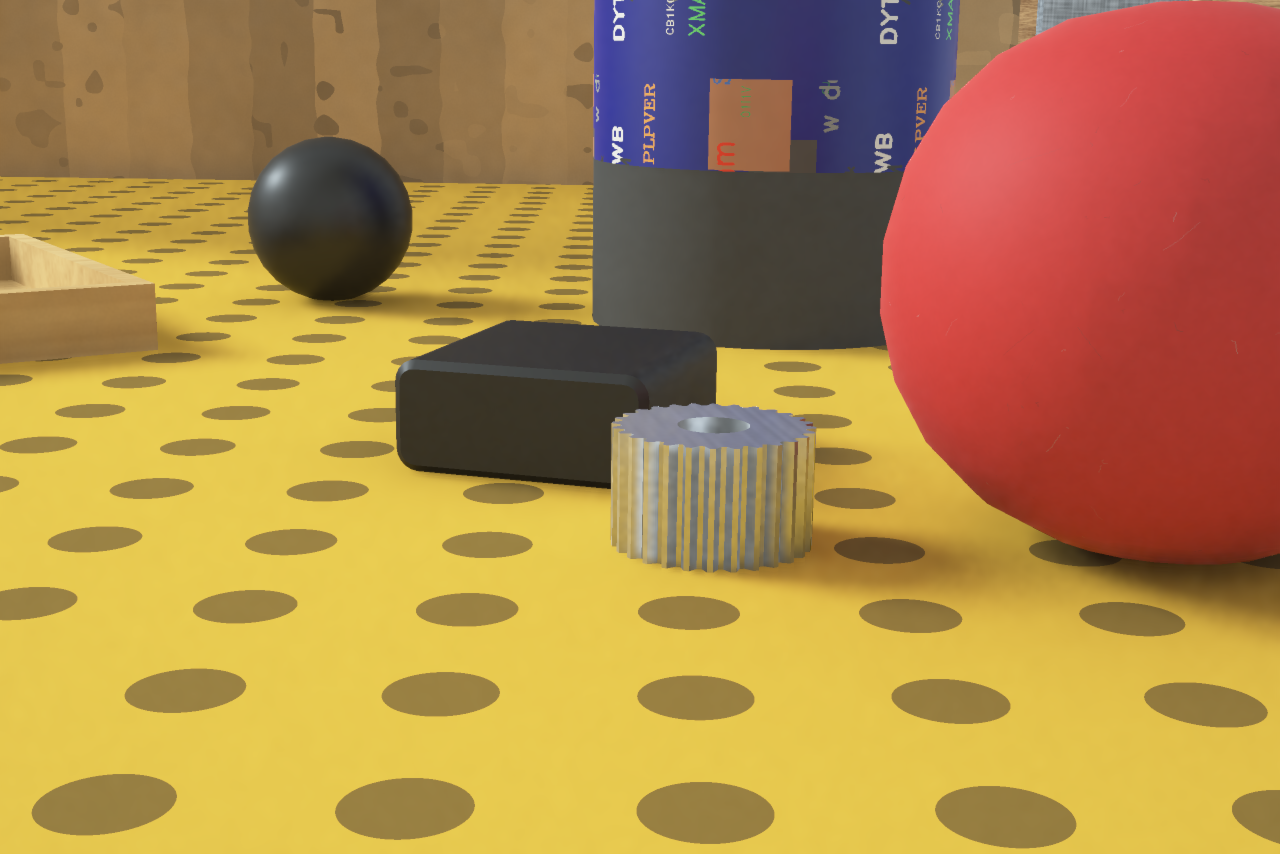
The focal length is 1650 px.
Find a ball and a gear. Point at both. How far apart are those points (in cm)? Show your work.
Ball: pixel (330, 218), depth: about 41.5 cm
Gear: pixel (712, 487), depth: about 21.3 cm
Gap in the image plane: about 10.6 cm
Depth gap = 41.5 - 21.3 = 20.2 cm
Total distance = sqrt(gap in the image plane^2 + depth gap^2) = sqrt(10.6^2 + 20.2^2) = 22.8 cm
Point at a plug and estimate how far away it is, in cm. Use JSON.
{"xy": [542, 397], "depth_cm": 25.4}
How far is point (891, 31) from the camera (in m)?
0.367
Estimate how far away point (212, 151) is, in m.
0.820
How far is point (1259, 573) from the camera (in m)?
0.219
